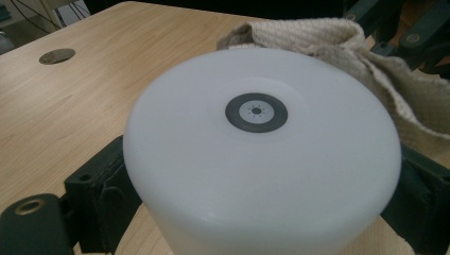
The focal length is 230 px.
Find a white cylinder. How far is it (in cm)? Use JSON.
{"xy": [259, 154], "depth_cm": 5.7}
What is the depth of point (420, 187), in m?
0.061
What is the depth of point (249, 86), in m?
0.076
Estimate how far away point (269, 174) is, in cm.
5.3
